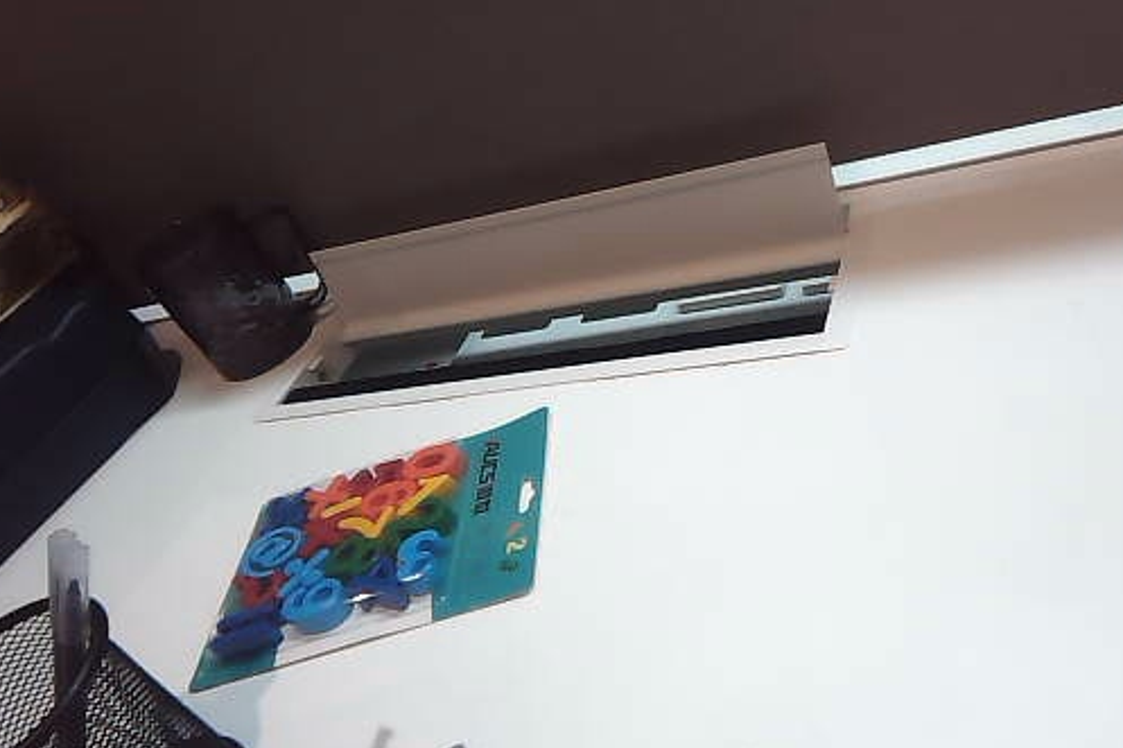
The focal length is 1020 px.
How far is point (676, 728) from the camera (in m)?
0.368
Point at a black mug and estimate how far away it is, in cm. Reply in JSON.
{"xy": [215, 270], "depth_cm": 68.4}
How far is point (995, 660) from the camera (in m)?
0.342
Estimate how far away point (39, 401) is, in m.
0.663
